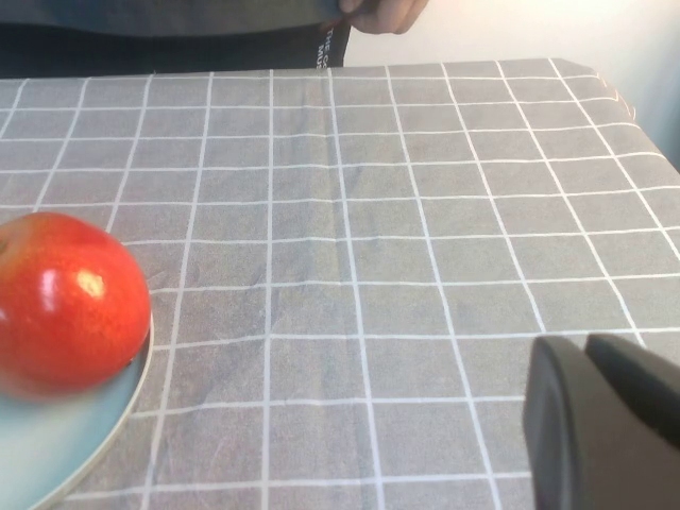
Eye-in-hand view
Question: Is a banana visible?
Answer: No

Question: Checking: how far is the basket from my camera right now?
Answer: I don't see the basket anywhere in the frame.

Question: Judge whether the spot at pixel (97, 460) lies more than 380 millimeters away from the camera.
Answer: No

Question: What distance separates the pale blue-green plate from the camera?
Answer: 284 millimeters, roughly.

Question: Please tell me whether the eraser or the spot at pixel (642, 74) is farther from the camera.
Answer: I don't see any eraser in this image.

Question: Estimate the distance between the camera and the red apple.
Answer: Somewhere near 260 millimeters.

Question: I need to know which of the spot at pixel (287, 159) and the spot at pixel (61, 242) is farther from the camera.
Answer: The spot at pixel (287, 159) lies farther out.

